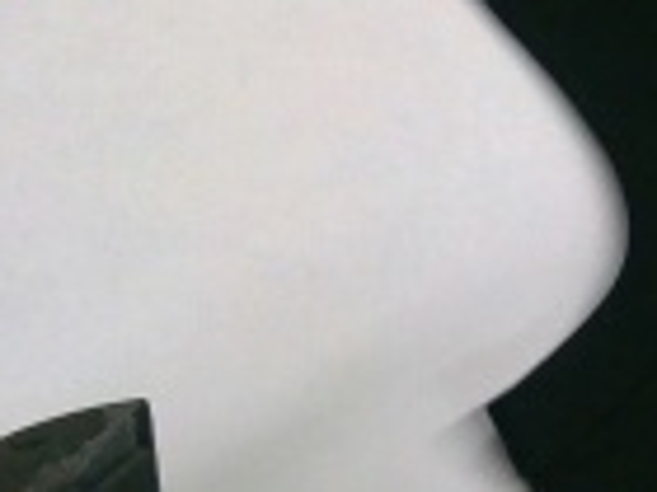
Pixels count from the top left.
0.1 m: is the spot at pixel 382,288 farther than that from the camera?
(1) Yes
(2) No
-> (1) Yes
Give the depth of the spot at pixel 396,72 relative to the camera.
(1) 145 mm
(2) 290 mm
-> (2) 290 mm
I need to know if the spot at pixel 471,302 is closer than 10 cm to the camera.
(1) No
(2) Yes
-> (1) No
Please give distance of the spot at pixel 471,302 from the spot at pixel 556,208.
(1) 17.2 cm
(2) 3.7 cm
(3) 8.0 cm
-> (2) 3.7 cm
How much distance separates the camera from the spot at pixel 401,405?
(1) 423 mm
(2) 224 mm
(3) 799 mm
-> (2) 224 mm
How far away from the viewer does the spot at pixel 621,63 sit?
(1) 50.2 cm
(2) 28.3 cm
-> (2) 28.3 cm
